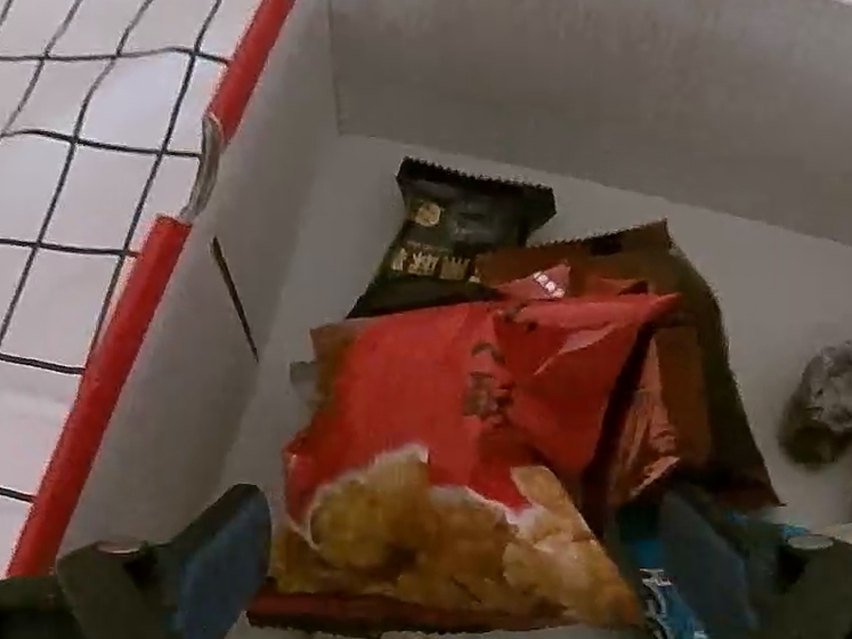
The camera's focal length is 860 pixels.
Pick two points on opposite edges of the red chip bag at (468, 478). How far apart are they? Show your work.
Actual size: about 6.5 cm
Edge pixels: (452, 610), (491, 302)
Apparent size = sqrt((491 - 452)^2 + (610 - 302)^2) = 310 px
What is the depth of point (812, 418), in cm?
24.0
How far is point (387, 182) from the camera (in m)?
0.30
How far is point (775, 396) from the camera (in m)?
0.27
